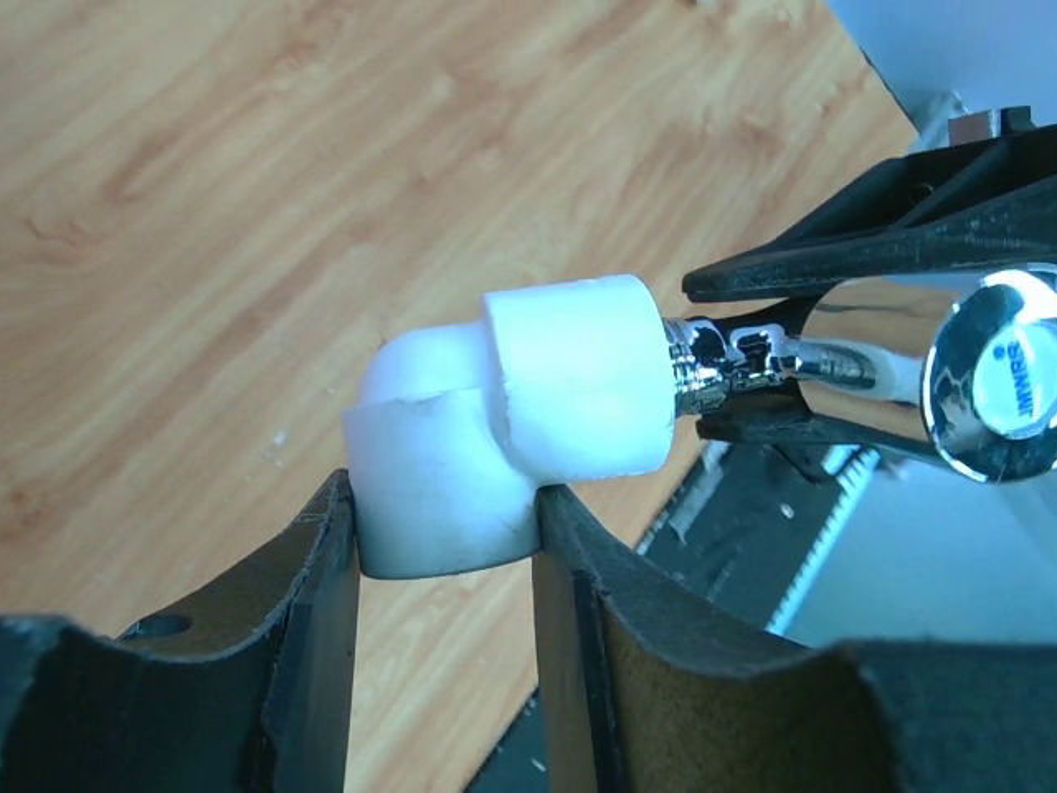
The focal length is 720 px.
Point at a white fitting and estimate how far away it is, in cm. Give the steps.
Position in the image: (516, 400)
Endpoints: (346, 451), (672, 404)
Apparent span = sqrt((672 - 346)**2 + (451 - 404)**2) = 329 px
True span ~ 5.7 cm
Distance = focal length * true span / apparent span = 720 * 5.7 / 329 = 12.5 cm
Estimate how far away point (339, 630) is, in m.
0.106
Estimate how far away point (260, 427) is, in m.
0.382
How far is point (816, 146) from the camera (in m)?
0.578
